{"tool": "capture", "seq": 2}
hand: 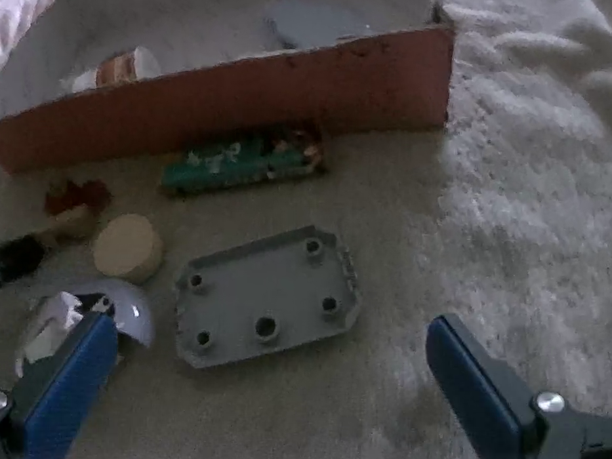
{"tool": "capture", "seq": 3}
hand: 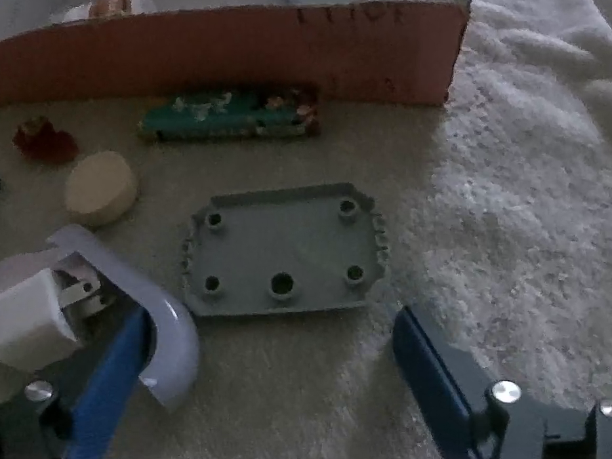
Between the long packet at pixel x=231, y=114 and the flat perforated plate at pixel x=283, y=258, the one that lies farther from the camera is the long packet.
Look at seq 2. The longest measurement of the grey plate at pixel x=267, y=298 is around 68 mm.
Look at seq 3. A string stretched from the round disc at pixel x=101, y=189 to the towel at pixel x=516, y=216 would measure 158 mm.
